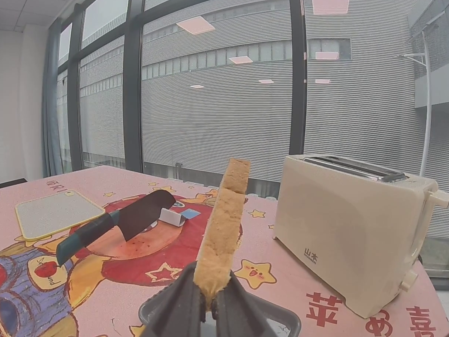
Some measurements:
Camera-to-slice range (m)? 0.083
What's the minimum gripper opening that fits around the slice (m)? 0.016
